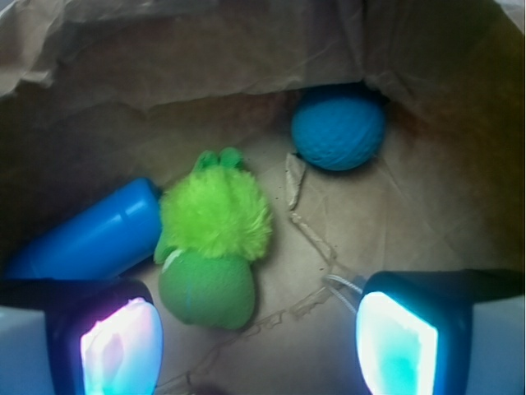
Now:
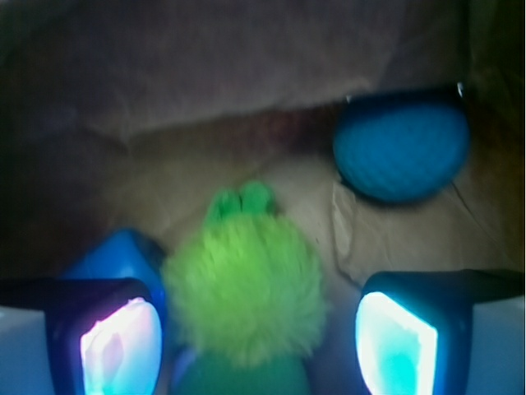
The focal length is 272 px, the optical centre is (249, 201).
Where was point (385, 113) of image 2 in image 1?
[320, 103]
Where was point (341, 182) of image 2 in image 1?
[295, 154]
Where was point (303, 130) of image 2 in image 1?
[275, 118]
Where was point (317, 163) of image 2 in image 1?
[284, 142]
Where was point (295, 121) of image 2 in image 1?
[269, 110]
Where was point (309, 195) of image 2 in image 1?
[274, 165]
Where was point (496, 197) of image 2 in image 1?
[421, 176]
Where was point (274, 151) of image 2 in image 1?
[252, 132]
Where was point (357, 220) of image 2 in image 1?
[307, 184]
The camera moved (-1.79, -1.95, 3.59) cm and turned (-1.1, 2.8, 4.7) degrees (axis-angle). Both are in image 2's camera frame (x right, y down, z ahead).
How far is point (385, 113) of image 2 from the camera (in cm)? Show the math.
Match in image 1: (320, 103)
Lens distortion: small
With the camera's turn undone = (320, 103) rotated by (1.1, -2.8, -4.7) degrees = (298, 93)
Parallax in x = 298 - 385 = -87 px
Pixels from centre = 298 - 249 = 49 px
Depth = (focal length * move right - pixels from centre * move ahead) / parallax = (272 * (-1.79) - 49 * 3.59) / (-87) = (-486.88 - 175.91) / (-87) = -662.79 / (-87) = 7.6 cm
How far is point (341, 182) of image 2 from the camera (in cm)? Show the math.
Match in image 1: (295, 154)
Lens distortion: small
With the camera's turn undone = (295, 154) rotated by (1.1, -2.8, -4.7) degrees = (277, 146)
Parallax in x = 277 - 341 = -64 px
Pixels from centre = 277 - 249 = 28 px
Depth = (focal length * move right - pixels from centre * move ahead) / parallax = (272 * (-1.79) - 28 * 3.59) / (-64) = (-486.88 - 100.52) / (-64) = -587.4 / (-64) = 9.2 cm
